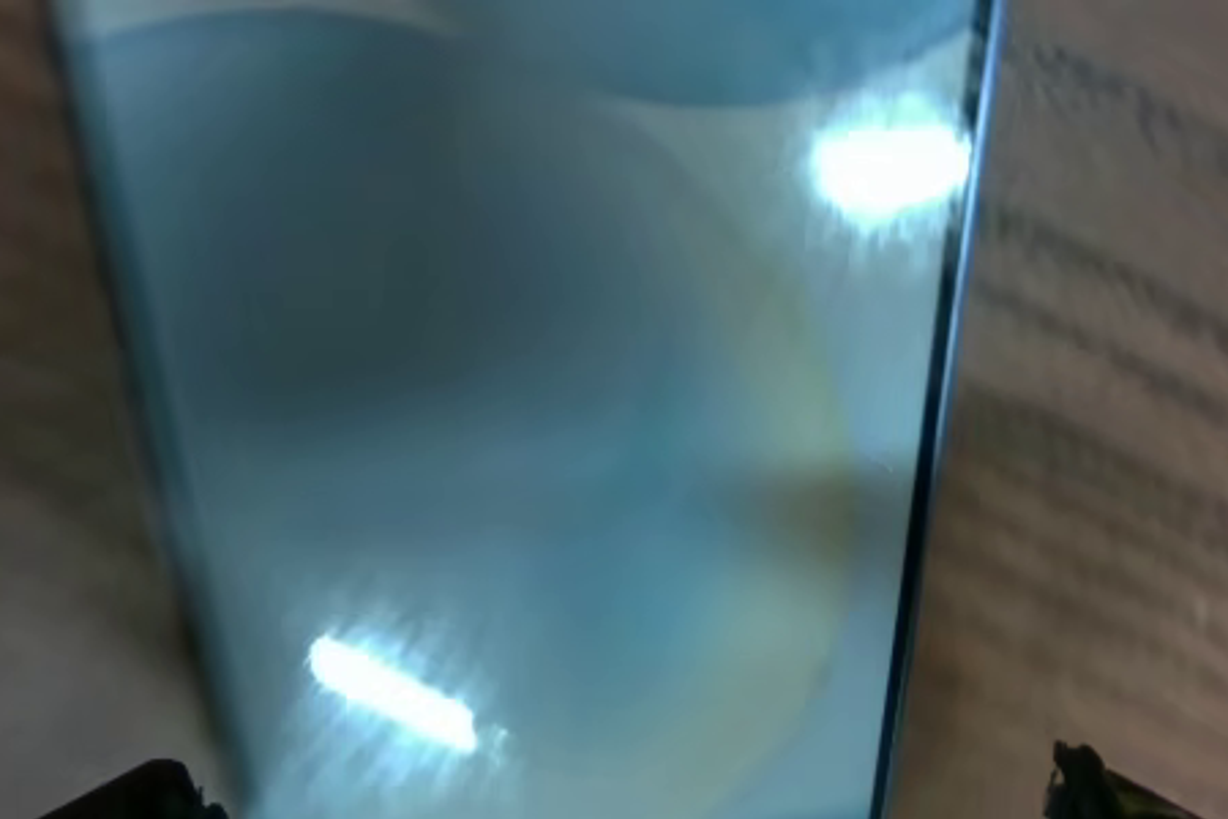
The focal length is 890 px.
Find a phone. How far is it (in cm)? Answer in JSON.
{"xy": [536, 244], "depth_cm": 8.7}
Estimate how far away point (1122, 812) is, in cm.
8.1
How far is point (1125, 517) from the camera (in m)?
0.106
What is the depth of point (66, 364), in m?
0.087
